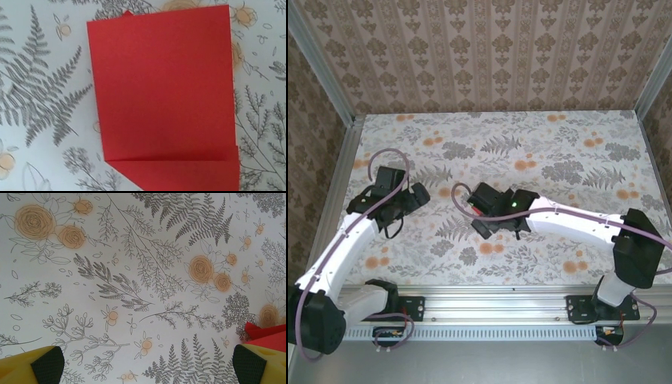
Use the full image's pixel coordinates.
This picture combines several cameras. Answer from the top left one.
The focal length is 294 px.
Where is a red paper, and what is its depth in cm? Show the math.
Pixel: (167, 120)
Opposite edges: (102, 143), (235, 131)
Span in pixels = sqrt((235 - 102)**2 + (143 - 131)**2) = 134 px
Physical span ~ 10.0 cm
Depth = focal length * physical span / span in pixels = 294 * 10.0 / 134 = 21.9 cm
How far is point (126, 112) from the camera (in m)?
0.21
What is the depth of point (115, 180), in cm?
21.2
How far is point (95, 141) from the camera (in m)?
0.21
